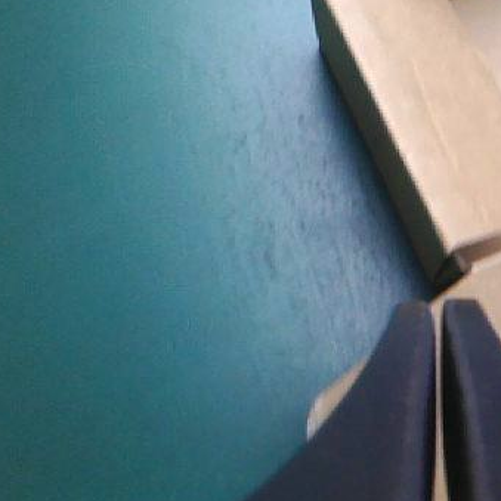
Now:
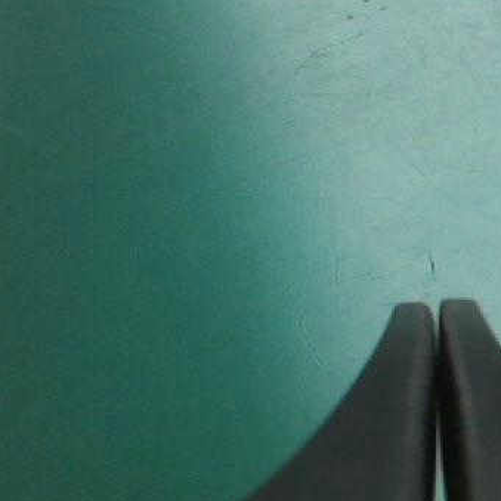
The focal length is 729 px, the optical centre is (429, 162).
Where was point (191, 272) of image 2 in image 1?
out of view
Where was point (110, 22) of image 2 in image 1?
out of view
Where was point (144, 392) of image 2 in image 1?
out of view
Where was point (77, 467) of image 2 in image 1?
out of view
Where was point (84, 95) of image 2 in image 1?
out of view
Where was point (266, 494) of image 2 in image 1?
on the gripper
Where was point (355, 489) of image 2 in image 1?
on the gripper
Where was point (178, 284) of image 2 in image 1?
out of view
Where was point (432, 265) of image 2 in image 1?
out of view
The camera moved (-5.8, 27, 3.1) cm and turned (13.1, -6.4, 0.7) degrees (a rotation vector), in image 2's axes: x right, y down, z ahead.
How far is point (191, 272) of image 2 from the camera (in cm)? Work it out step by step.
Same point in image 1: out of view, so can't triangulate
Depth ≈ 27.7 cm
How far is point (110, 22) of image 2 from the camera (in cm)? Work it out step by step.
Same point in image 1: out of view, so can't triangulate
Depth ≈ 33.5 cm
